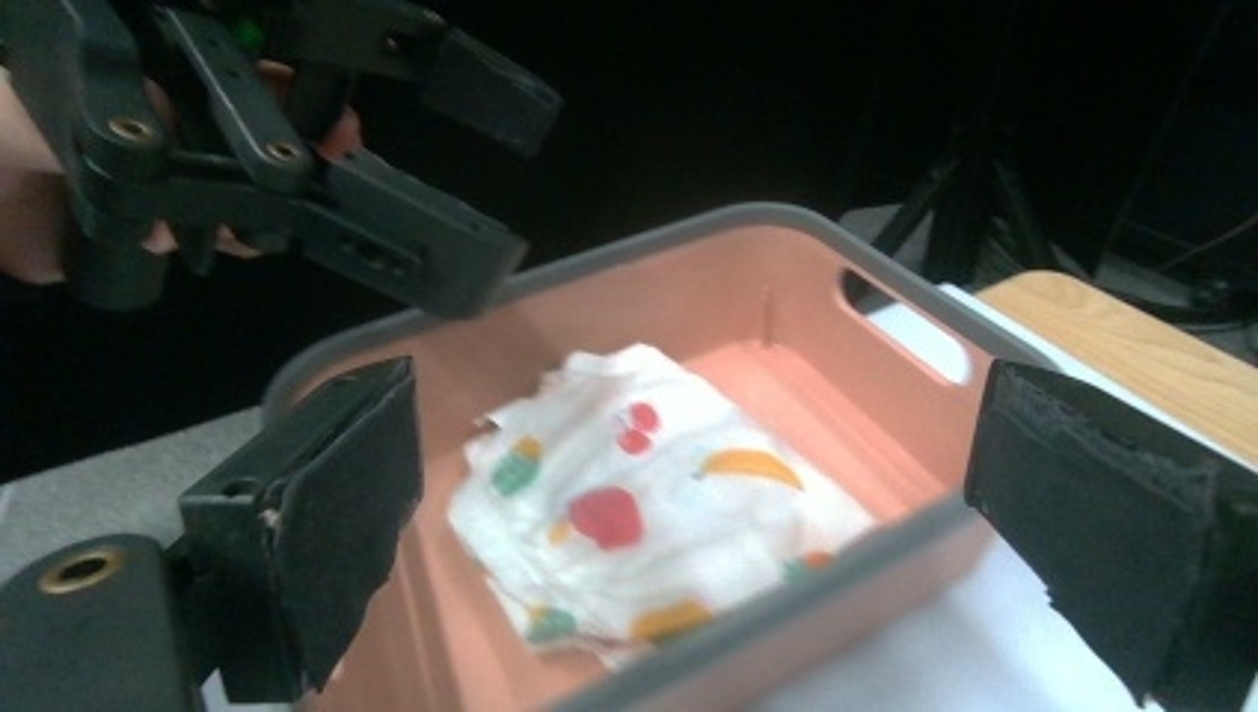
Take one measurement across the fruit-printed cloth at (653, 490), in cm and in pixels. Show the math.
Actual span ~ 13.5 cm
Endpoints: (502, 598), (749, 422)
Span in pixels = sqrt((749 - 502)**2 + (598 - 422)**2) = 303 px
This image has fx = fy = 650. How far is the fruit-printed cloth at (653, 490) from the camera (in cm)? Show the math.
Depth = focal length * actual span / span in pixels = 650 * 13.5 / 303 = 29.0 cm
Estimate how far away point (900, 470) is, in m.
0.30
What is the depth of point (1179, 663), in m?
0.06
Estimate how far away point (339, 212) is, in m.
0.12
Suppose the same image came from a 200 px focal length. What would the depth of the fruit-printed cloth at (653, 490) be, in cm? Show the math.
Depth = focal length * actual span / span in pixels = 200 * 13.5 / 303 = 8.9 cm
